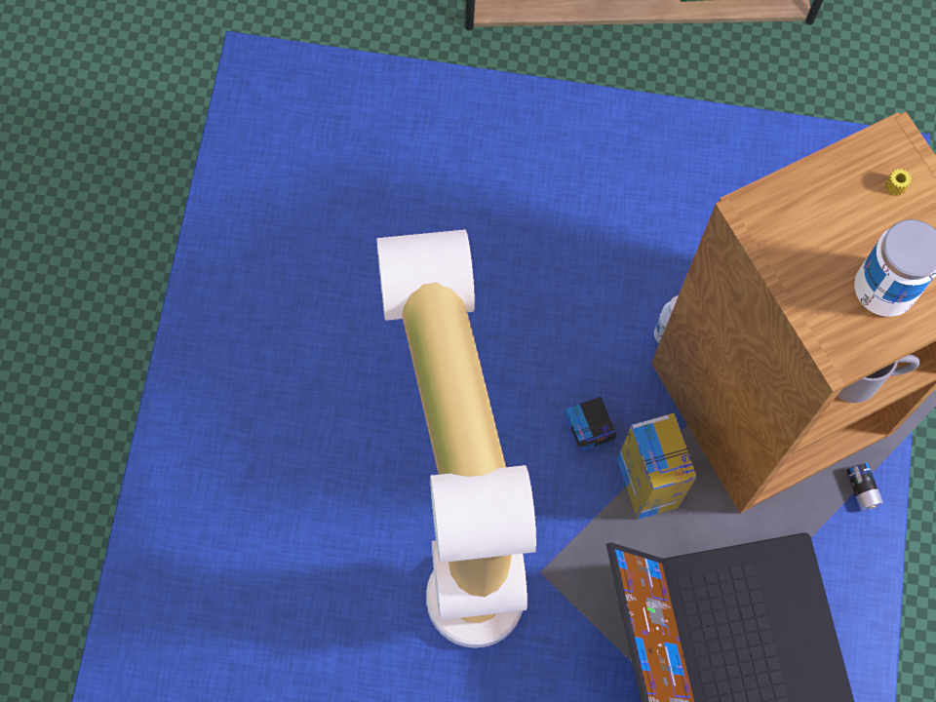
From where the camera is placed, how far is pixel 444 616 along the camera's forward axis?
2.094m

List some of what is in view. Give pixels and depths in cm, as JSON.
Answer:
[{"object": "battery", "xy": [864, 487], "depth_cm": 231.2}]

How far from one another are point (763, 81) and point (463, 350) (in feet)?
5.647

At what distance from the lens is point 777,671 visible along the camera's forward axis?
7.348 feet

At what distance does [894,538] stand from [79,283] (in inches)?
68.17

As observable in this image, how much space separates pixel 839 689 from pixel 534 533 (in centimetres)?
62.0

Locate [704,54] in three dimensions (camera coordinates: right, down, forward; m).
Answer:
(0.507, -0.637, 3.482)

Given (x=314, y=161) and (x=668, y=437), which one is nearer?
(x=668, y=437)

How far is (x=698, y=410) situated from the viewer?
7.512 ft

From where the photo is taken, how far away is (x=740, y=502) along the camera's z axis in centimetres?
230.1

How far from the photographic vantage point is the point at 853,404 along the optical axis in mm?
2082

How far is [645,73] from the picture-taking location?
3.463 m

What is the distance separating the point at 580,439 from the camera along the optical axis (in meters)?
2.334

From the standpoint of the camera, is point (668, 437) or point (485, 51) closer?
point (668, 437)

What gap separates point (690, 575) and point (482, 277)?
54.0 centimetres

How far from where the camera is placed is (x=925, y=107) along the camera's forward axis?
3.453 meters

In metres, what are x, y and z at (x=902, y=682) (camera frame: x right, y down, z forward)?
(0.814, 0.620, 3.042)

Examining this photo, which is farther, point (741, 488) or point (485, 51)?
point (485, 51)
